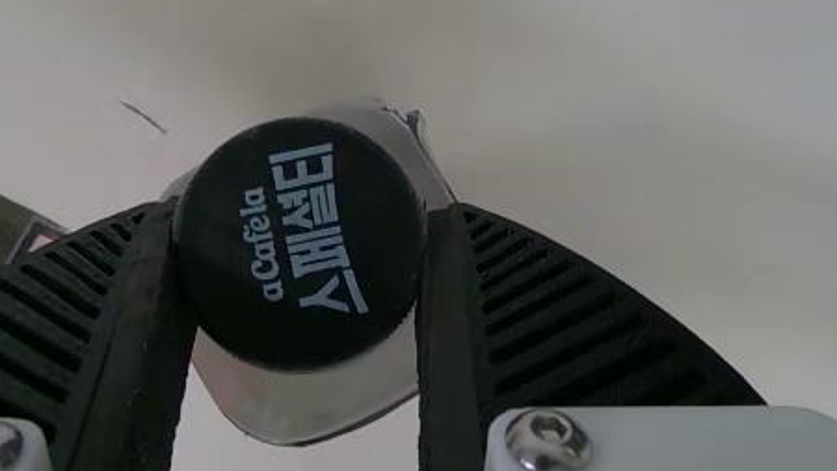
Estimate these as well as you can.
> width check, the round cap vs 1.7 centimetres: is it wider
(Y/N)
Y
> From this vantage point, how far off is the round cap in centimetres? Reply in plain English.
I'd say 11.0 centimetres.
